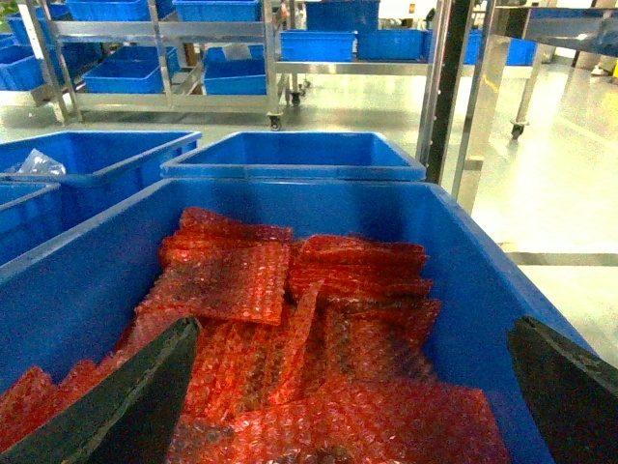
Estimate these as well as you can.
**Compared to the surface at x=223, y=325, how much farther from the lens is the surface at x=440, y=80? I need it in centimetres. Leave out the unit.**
35.5

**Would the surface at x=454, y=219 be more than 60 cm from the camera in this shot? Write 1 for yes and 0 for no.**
0

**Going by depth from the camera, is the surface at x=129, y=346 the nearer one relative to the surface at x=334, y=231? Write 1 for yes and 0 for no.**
1

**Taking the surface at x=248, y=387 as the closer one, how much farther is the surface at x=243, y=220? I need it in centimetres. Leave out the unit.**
23.6

